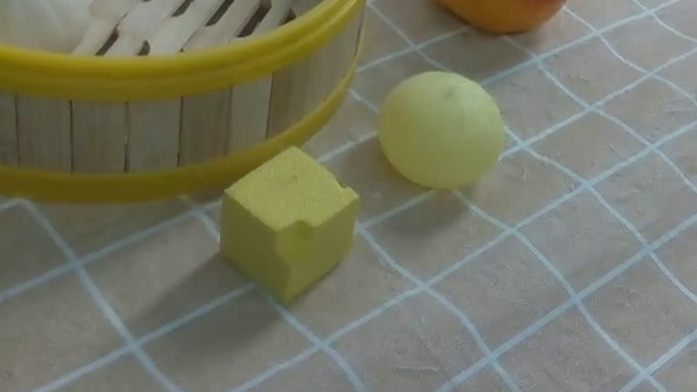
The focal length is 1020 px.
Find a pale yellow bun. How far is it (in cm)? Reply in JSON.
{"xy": [440, 129], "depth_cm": 42.2}
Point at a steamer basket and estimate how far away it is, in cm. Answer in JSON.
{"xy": [97, 75], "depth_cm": 35.0}
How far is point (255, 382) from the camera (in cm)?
35.2
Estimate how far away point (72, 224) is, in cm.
38.2
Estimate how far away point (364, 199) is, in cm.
43.2
